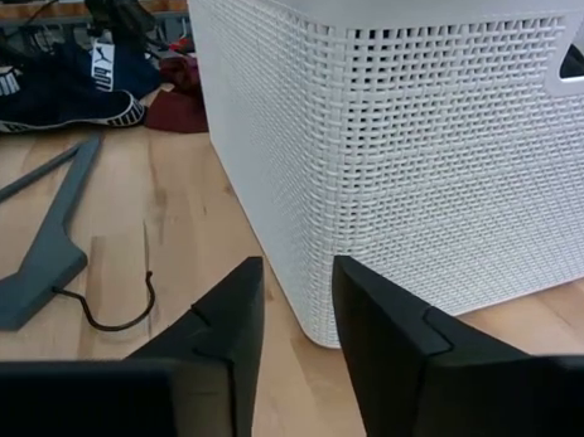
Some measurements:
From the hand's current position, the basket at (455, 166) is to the right.
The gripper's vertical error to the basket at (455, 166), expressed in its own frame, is 0.9 centimeters up.
